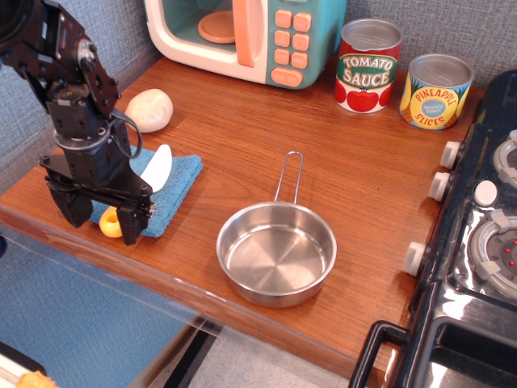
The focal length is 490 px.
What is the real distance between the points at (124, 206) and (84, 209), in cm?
7.2
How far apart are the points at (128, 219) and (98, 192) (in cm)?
3.6
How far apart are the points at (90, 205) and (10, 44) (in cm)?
22.9
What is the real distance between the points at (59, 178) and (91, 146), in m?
0.075
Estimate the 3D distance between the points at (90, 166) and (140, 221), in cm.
7.7
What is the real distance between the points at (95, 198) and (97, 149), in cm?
6.0
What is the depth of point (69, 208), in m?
0.425
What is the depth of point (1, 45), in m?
0.244
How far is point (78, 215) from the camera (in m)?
0.440
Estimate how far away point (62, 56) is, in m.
0.292
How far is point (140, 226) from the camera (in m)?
0.435
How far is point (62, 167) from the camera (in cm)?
40.4
